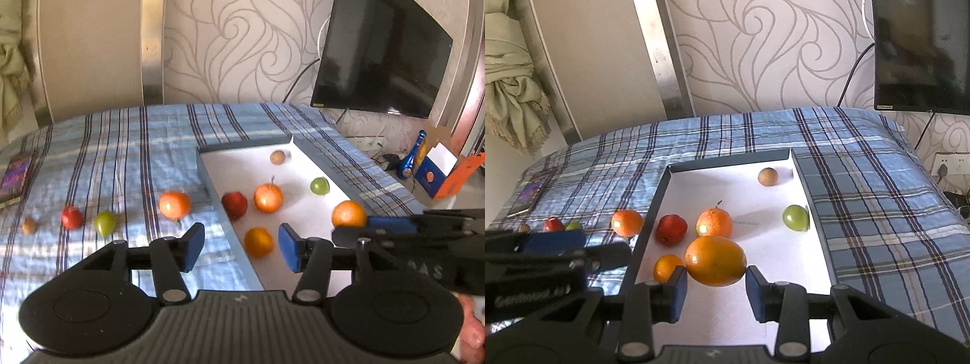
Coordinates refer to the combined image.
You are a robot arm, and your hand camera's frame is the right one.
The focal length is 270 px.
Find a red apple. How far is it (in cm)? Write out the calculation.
Pixel: (671, 230)
Opposite edges: (664, 246), (677, 214)
Size in the image = √((677 - 664)² + (246 - 214)²) = 35 px
Physical size ≈ 3.8 cm
Distance = focal length · physical size / size in the image = 270 · 3.8 / 35 = 29.3 cm
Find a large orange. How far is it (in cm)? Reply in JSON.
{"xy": [715, 260], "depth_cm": 14.1}
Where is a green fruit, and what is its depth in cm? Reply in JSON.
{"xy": [796, 218], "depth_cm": 26.9}
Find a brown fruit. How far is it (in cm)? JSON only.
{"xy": [767, 176], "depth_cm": 34.2}
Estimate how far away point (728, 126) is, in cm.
50.8
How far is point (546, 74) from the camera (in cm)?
56.7
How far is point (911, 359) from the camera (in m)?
0.04
